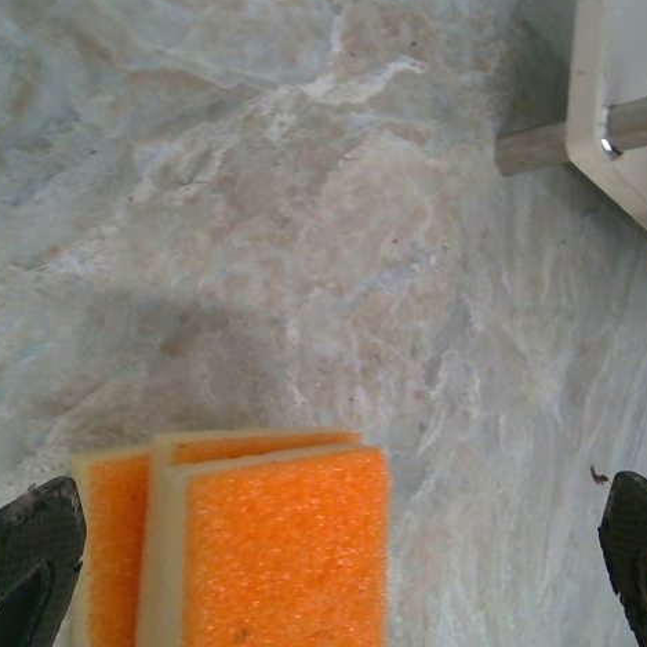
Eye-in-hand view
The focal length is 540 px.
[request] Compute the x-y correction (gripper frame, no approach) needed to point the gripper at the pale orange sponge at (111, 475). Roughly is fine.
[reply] Left by 7 cm and down by 4 cm
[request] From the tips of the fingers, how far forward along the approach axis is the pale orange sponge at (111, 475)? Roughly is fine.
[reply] 5 cm
